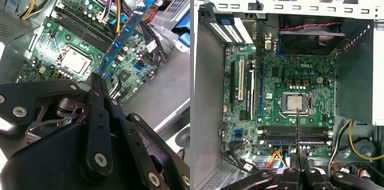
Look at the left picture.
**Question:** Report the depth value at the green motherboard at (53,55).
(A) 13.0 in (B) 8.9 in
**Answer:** A

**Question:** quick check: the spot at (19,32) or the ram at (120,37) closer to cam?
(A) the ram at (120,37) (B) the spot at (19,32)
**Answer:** A

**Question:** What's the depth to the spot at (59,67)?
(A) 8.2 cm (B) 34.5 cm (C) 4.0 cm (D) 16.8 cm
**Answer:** B

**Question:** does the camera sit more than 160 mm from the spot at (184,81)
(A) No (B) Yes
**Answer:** B

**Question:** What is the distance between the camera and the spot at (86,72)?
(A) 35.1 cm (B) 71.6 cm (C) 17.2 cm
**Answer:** A

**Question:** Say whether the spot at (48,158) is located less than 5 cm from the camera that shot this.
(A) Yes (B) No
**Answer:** B

